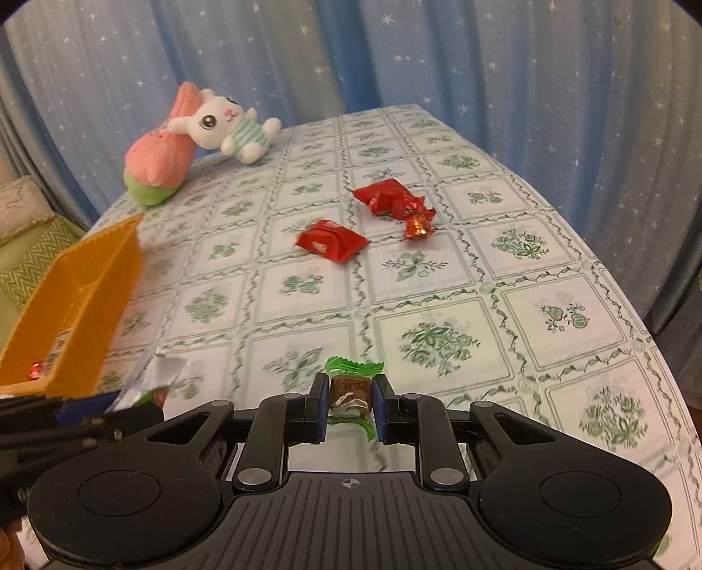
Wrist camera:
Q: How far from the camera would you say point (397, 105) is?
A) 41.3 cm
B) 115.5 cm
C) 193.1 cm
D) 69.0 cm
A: D)
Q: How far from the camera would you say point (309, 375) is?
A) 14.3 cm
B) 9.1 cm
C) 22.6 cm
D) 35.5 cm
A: C)
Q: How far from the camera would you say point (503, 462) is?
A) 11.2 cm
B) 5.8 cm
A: B)
